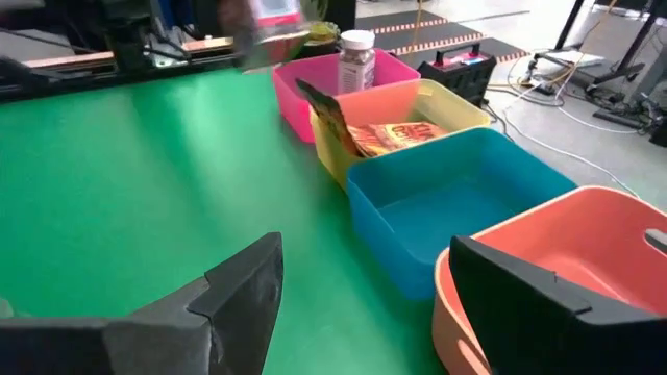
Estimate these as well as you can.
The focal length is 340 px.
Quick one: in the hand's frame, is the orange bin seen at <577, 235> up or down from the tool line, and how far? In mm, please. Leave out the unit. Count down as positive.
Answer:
89
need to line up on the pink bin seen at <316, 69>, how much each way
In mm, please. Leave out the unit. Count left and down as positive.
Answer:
45, -45
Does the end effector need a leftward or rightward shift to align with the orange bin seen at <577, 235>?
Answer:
right
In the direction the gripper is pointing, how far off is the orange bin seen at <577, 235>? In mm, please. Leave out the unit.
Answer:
170
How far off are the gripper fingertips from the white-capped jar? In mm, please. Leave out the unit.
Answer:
403
